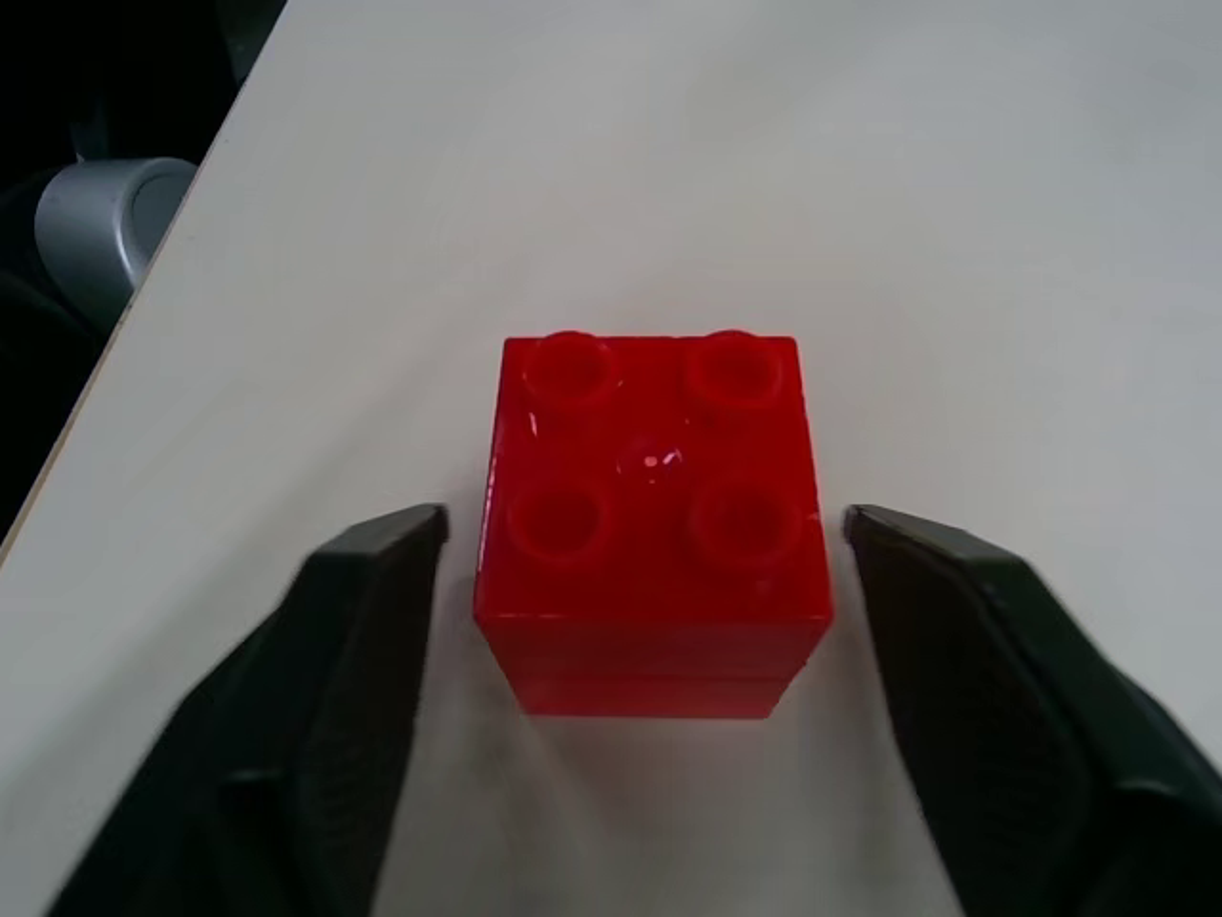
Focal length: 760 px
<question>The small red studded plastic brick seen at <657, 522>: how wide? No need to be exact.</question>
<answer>3 centimetres.</answer>
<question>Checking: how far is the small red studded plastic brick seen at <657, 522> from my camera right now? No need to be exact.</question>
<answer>8 centimetres.</answer>
